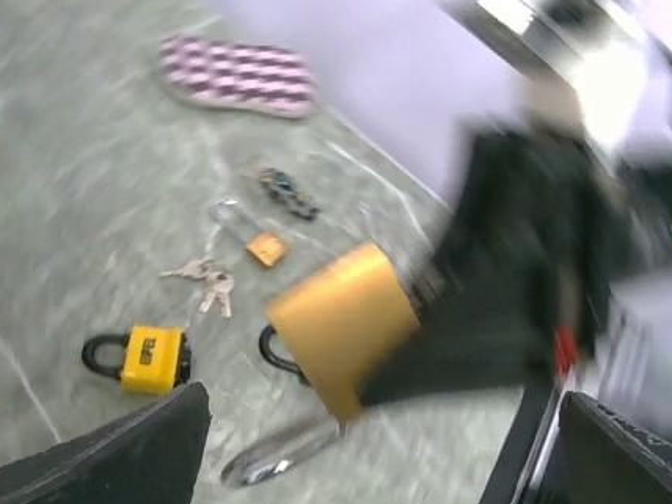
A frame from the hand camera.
The estimated length of the yellow padlock at (156, 350) is 7.0 cm.
Measured across, the yellow padlock at (156, 350) comes to 4.7 cm.
From the camera's viewpoint, the farther of the key at (219, 280) and the yellow padlock at (156, 350) is the key.
